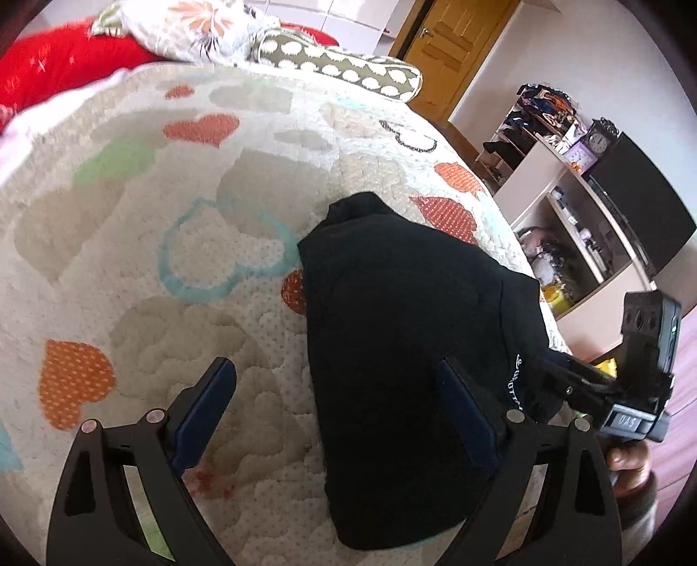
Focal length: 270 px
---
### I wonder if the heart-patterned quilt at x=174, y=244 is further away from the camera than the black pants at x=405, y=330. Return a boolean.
True

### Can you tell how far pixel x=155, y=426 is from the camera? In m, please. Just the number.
0.06

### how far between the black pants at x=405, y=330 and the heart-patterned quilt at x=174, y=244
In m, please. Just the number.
0.15

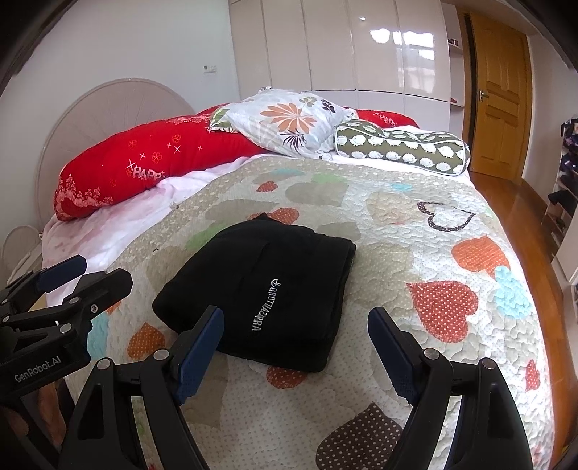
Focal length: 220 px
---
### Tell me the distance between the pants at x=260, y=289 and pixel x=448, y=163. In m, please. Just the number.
0.59

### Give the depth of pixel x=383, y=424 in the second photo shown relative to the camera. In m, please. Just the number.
0.12

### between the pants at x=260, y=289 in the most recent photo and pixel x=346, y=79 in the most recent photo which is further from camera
pixel x=346, y=79 in the most recent photo

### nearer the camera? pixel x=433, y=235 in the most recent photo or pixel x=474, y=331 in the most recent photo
pixel x=474, y=331 in the most recent photo

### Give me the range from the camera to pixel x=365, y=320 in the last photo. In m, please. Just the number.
0.21

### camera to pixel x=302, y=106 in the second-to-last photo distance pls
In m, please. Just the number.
0.34

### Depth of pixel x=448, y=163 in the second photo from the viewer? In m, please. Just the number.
0.48

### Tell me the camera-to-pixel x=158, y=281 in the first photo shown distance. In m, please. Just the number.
0.14

